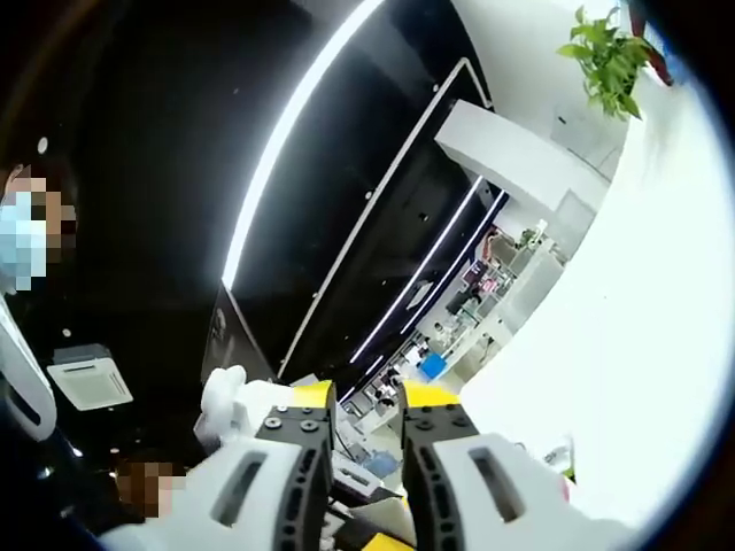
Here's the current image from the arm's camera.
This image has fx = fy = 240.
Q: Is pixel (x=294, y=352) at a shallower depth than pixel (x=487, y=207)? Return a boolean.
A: True
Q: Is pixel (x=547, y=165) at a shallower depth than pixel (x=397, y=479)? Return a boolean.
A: True
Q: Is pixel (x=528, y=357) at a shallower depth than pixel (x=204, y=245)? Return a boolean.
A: True
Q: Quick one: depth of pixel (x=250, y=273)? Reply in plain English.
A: It's roughly 8.2ft from the lens.
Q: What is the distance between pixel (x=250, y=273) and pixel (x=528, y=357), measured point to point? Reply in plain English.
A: That's roughly 8.6ft.
